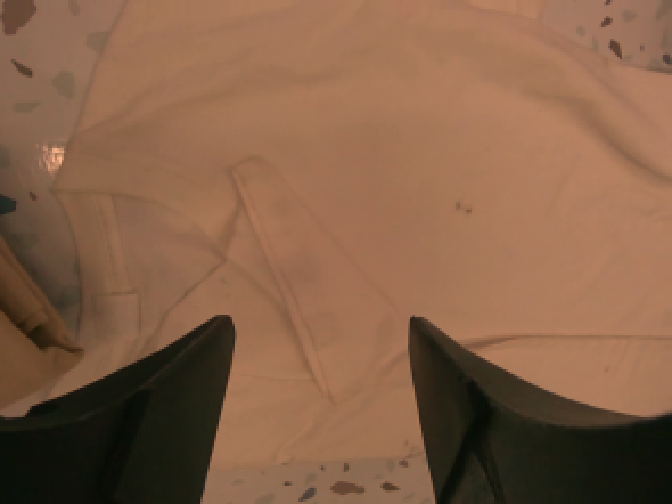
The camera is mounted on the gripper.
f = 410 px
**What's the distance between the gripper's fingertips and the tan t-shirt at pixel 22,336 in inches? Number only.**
5.7

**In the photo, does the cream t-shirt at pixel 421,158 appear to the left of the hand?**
no

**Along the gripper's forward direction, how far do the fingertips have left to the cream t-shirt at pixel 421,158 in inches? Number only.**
6.5

